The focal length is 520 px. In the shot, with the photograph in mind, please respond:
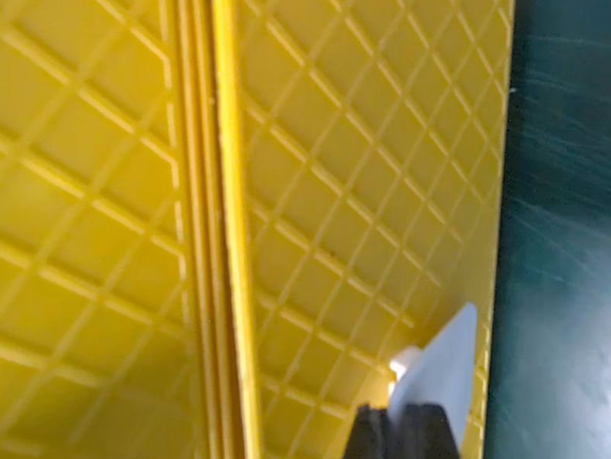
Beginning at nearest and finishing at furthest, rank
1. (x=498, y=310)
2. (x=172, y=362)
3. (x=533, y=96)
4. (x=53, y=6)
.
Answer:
(x=53, y=6)
(x=172, y=362)
(x=533, y=96)
(x=498, y=310)

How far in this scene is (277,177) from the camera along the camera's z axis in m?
0.081

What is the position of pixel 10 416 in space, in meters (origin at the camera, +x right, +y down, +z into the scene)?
(-0.038, 0.022, 0.078)

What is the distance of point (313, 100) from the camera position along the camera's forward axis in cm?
8.1

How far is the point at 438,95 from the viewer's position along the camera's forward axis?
3.85 inches

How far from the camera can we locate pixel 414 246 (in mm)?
106

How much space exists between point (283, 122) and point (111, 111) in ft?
0.077

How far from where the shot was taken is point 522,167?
12.1 cm

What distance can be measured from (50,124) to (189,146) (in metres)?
0.018

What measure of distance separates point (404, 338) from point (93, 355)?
0.059 m

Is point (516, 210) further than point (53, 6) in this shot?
Yes

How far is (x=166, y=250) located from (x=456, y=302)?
2.67 inches

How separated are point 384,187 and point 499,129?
0.125 feet

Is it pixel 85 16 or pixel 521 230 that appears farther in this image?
pixel 521 230

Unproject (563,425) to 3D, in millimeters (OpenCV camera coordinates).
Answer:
(66, 46, 131)

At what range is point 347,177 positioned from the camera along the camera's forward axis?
9.0 cm

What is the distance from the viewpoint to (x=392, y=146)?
94mm

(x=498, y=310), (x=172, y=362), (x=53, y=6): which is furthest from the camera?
(x=498, y=310)

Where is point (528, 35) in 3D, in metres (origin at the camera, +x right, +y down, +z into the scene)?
(0.052, -0.042, 0.111)

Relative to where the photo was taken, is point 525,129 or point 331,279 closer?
point 331,279

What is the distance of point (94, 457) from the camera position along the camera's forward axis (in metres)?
0.087

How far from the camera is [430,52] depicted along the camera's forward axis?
0.093 meters
